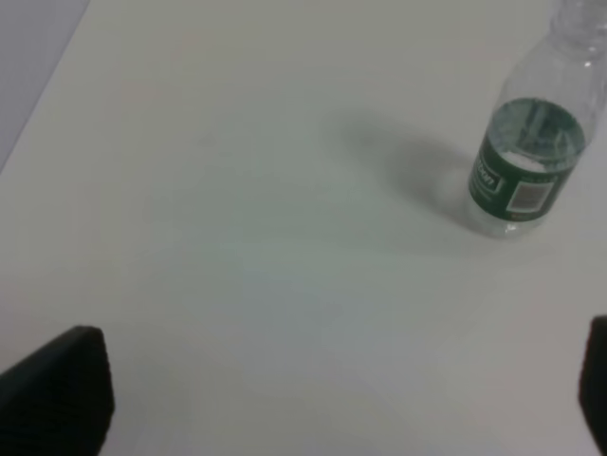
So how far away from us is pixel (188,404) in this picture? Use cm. Looks like 36.7 cm.
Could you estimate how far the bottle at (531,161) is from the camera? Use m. About 0.362 m from the camera.
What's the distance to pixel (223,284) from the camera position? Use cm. I'd estimate 41.9 cm.
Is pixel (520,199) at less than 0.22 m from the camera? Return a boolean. false
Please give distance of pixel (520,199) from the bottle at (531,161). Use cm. My estimate is 3.6 cm.
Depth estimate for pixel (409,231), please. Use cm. The depth is 44.4 cm.
